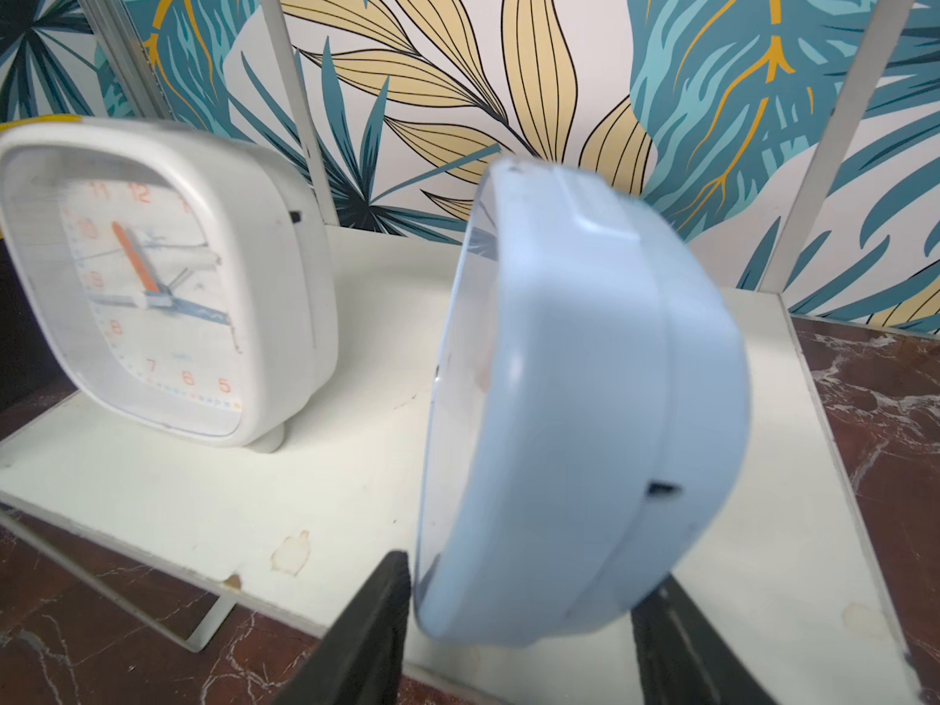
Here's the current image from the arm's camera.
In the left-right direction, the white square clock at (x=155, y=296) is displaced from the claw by 11.7 centimeters to the left.
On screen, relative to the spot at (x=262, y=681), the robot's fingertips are higher.
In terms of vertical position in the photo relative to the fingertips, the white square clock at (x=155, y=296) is further up.
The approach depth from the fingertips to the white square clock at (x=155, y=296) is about 5.8 centimeters.
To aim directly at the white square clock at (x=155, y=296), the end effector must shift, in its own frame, up.
